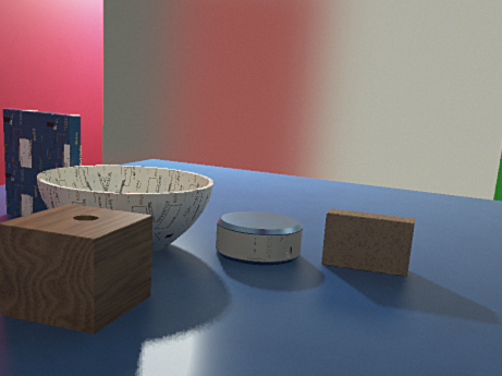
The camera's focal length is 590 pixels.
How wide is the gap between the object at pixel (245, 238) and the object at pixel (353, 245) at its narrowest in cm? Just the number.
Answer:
2
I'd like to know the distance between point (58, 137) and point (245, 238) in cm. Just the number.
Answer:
24
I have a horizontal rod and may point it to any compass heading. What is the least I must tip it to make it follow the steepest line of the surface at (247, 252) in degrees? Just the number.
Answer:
90
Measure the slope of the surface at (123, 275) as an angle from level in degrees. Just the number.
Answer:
90
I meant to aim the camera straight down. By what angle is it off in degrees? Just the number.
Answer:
80
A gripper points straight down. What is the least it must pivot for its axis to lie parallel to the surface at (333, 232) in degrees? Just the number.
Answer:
0
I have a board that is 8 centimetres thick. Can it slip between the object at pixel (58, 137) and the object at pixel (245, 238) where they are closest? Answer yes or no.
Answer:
yes
